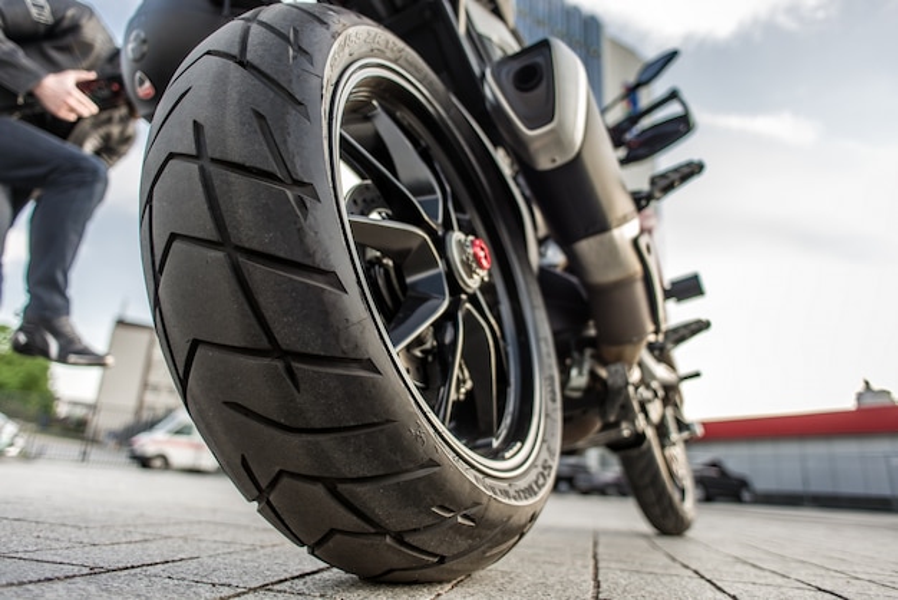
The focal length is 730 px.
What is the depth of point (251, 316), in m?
1.060
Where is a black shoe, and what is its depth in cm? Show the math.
Pixel: (56, 343)
Edge pixels: (16, 330), (111, 361)
Size in the image = √((111 - 16)² + (361 - 330)²) = 100 px
Physical size ≈ 27.0 cm
Depth = focal length · physical size / size in the image = 730 · 27.0 / 100 = 197.1 cm
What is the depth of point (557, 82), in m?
1.778
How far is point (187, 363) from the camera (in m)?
1.105
